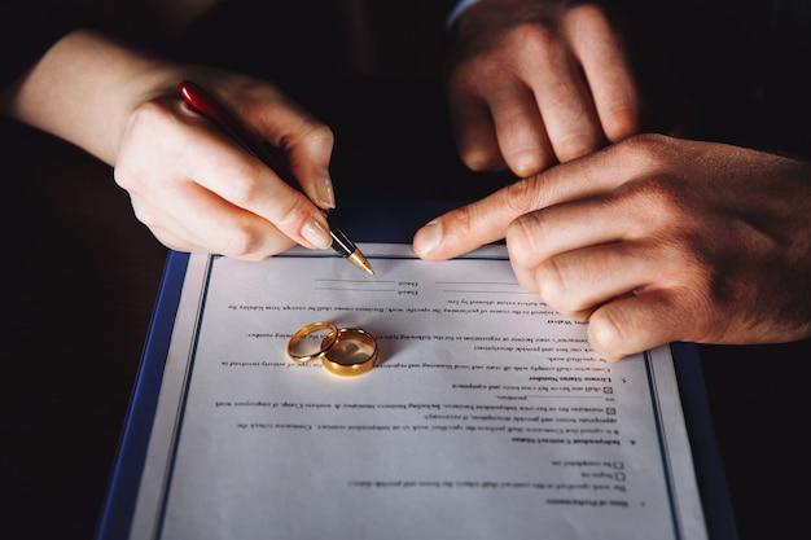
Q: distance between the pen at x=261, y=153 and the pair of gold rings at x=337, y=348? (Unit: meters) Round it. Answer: approx. 0.09 meters
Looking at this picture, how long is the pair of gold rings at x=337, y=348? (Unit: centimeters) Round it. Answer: approx. 4 centimeters
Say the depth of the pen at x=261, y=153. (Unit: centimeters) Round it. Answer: approx. 37 centimeters
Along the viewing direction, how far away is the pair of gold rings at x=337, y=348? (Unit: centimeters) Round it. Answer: approx. 35 centimeters
